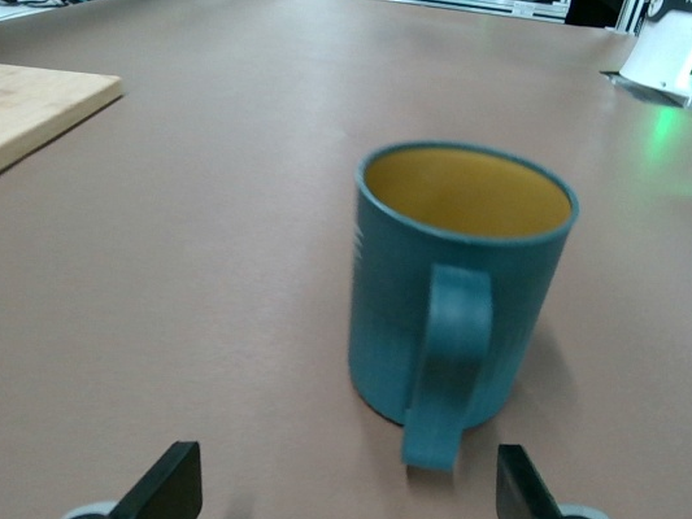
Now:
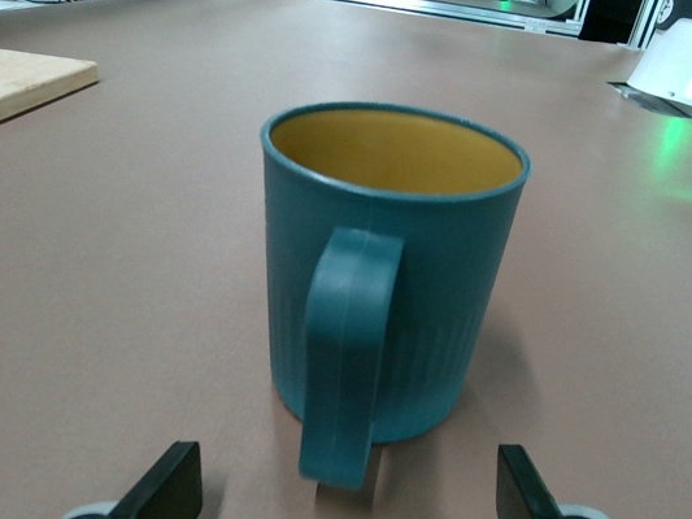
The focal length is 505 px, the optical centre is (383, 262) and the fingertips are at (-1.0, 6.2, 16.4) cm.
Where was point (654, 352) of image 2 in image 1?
[666, 340]
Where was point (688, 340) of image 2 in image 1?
out of view
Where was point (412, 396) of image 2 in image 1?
[480, 391]
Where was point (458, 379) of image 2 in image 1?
[513, 375]
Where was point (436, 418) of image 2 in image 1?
[496, 408]
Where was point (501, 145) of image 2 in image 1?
[550, 181]
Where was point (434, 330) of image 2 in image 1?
[504, 339]
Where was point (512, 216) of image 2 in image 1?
[562, 246]
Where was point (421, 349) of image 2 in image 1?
[494, 355]
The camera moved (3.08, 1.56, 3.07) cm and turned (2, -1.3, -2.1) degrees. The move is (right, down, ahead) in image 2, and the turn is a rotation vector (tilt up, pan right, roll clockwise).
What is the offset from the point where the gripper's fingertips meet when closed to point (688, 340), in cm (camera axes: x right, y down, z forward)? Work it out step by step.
Same point in image 1: out of view, so can't triangulate
Estimated depth ≈ 24.5 cm
Right of the camera ≈ 15.0 cm
Down from the camera ≈ 3.8 cm
Offset = (right, down, depth) − fingertips = (15.0, 3.8, 24.5) − (-1.0, 6.2, 16.4) = (16.0, -2.4, 8.1) cm
Between the fingers? no
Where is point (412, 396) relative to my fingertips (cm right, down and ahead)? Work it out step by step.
Same point in image 1: (480, 391)
Lens distortion: small
With the camera's turn undone = (480, 391) rotated by (-2, 1.3, 2.1) degrees = (488, 414)
Parallax in x = 488 − 412 = 76 px
Pixels from centre = 488 − 383 = 105 px
Depth = (focal length × move right − pixels from centre × move ahead) ÷ parallax = (505 × 3.08 − 105 × 3.07) ÷ 76 = (1555.4 − 322.35) ÷ 76 = 1233.05 ÷ 76 = 16.2 cm
Right of the camera = (x − centre x) × depth ÷ focal length = (412 − 383) × 16.2 ÷ 505 = 0.9 cm
Down from the camera = (y − centre y) × depth ÷ focal length = (396 − 262) × 16.2 ÷ 505 = 4.3 cm
Offset = (right, down, depth) − fingertips = (0.9, 4.3, 16.2) − (-1.0, 6.2, 16.4) = (1.9, -1.9, -0.2) cm
Between the fingers? no
